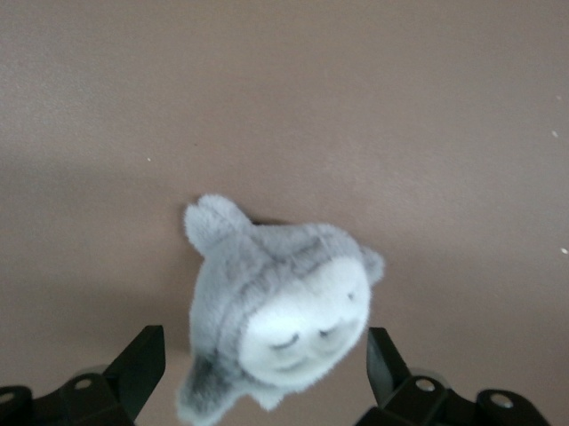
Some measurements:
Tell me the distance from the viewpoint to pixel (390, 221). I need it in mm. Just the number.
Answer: 213
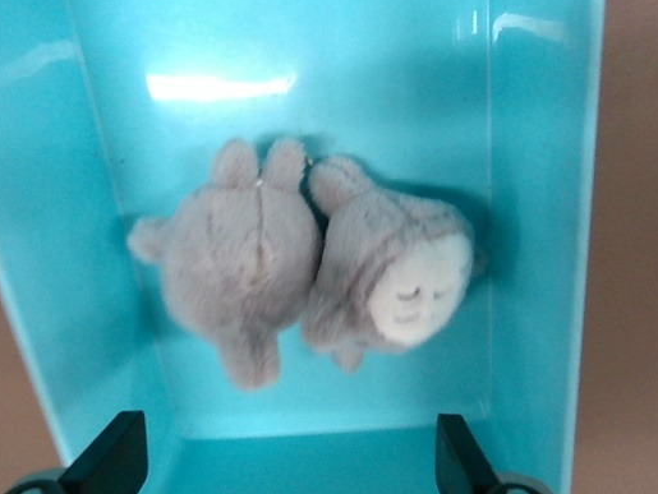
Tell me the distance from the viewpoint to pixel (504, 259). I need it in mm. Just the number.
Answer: 279
